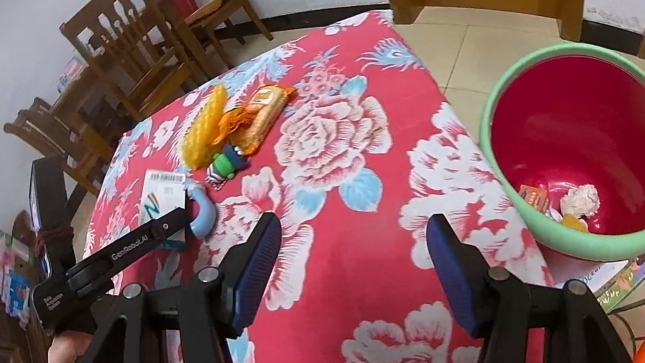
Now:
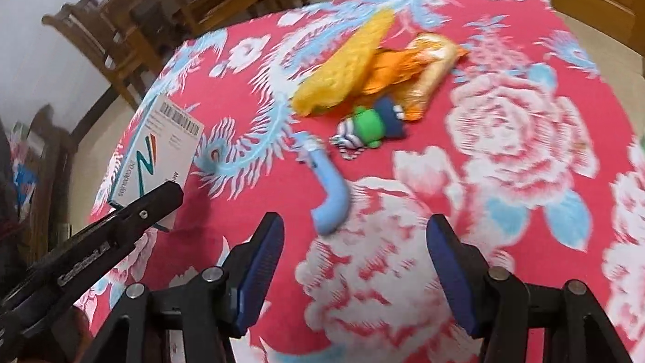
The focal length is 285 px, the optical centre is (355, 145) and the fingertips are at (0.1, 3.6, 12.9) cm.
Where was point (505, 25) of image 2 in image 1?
[334, 55]
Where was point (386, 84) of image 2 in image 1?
[224, 135]
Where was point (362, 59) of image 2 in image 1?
[205, 124]
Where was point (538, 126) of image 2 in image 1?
[340, 129]
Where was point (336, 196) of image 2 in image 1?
[206, 214]
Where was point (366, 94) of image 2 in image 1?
[213, 145]
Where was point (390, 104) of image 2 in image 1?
[232, 147]
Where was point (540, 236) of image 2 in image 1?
[335, 208]
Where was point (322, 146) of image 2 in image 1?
[199, 185]
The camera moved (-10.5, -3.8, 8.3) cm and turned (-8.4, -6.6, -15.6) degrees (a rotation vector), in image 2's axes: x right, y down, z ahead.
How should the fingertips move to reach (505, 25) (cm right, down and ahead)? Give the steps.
Same point in image 1: (334, 55)
Lens distortion: too large to triangulate
Depth ≈ 24.9 cm
Right of the camera ≈ 15.7 cm
Down from the camera ≈ -12.5 cm
From the fingertips = (right, down, depth) − fingertips = (15.7, -12.5, 24.9) − (0.1, 3.6, 12.9) = (15.6, -16.1, 12.0) cm
Is that point where the fingertips would close? no
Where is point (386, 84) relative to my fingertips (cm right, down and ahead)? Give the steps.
Same point in image 1: (224, 135)
Lens distortion: too large to triangulate
Depth ≈ 17.9 cm
Right of the camera = (x − centre x) × depth ÷ focal length = (386 − 355) × 17.9 ÷ 285 = 1.9 cm
Down from the camera = (y − centre y) × depth ÷ focal length = (84 − 145) × 17.9 ÷ 285 = -3.8 cm
From the fingertips = (right, down, depth) − fingertips = (1.9, -3.8, 17.9) − (0.1, 3.6, 12.9) = (1.8, -7.4, 5.0) cm
Is that point where the fingertips would close? no
